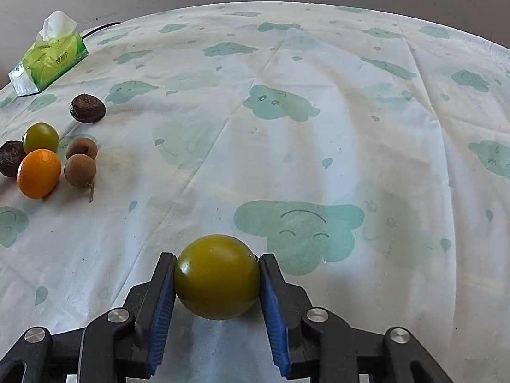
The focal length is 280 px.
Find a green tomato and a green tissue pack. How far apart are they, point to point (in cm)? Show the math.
Green tomato: pixel (217, 270), depth ≈ 10.2 cm
Green tissue pack: pixel (58, 47), depth ≈ 40.1 cm
Offset across the image ≈ 40.0 cm
Depth offset = 40.1 − 10.2 = 29.9 cm
Total distance = √(offset across the image² + depth offset²) = √(40.0² + 29.9²) = 49.9 cm
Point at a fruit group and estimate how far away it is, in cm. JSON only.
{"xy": [38, 176], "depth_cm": 18.6}
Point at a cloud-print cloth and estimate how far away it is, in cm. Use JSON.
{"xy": [406, 164], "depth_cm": 15.4}
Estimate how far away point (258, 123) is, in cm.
20.7
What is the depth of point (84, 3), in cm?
97.4
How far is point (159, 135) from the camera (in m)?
0.221
